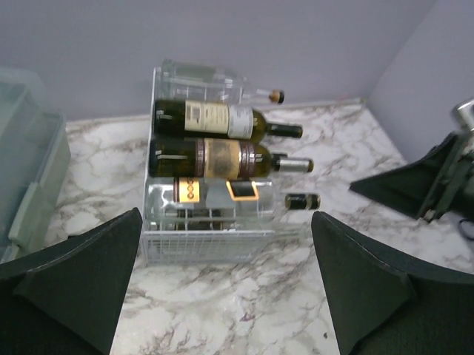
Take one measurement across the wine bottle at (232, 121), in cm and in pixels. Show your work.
Physical size ~ 28.8 cm
Edge pixels: (154, 116), (301, 127)
Size in the image = sqrt((301 - 154)**2 + (127 - 116)**2) = 147 px
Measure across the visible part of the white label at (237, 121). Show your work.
Physical size ~ 4.4 cm
Edge pixels: (229, 121), (252, 122)
Size in the image = sqrt((252 - 229)**2 + (122 - 121)**2) = 23 px
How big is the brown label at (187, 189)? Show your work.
Physical size ~ 3.7 cm
Edge pixels: (187, 177), (187, 202)
Size in the image = 202 - 177 = 25 px
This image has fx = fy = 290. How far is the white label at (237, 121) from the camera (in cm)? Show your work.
Depth = focal length * physical size / size in the image = 290 * 4.4 / 23 = 55.5 cm
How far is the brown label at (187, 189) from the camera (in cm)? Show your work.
Depth = focal length * physical size / size in the image = 290 * 3.7 / 25 = 42.9 cm
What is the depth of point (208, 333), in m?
0.481
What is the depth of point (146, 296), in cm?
49.3
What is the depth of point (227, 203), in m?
0.427
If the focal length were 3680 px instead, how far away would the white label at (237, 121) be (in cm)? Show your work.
Depth = focal length * physical size / size in the image = 3680 * 4.4 / 23 = 704.0 cm
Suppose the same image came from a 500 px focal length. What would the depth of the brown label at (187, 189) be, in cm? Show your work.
Depth = focal length * physical size / size in the image = 500 * 3.7 / 25 = 74.0 cm
